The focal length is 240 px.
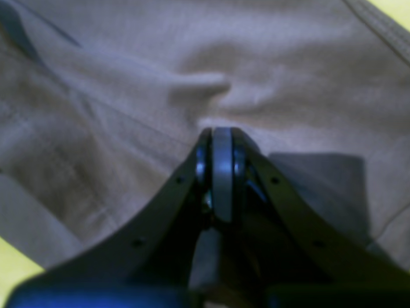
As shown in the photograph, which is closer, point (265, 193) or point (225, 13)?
point (265, 193)

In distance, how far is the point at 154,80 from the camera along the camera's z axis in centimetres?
11.9

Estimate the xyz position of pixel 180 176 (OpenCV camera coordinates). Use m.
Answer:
(-0.009, 0.008, 0.087)

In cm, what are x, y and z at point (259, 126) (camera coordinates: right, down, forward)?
(2.6, -1.3, 11.1)

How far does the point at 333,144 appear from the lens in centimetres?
10.4

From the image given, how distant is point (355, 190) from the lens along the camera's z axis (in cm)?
10.4

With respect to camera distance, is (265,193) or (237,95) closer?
(265,193)

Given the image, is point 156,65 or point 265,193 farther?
point 156,65

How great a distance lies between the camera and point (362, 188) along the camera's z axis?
103mm

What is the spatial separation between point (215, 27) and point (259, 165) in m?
0.067

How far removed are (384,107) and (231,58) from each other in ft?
0.226

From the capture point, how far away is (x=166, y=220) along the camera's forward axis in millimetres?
66

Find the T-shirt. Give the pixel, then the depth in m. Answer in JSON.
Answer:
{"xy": [225, 75], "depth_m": 0.110}

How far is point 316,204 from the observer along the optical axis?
0.107 m

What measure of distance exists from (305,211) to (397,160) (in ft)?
0.210

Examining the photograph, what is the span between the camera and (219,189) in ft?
0.296

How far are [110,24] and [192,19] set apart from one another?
0.142 feet

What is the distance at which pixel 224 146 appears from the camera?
93 millimetres
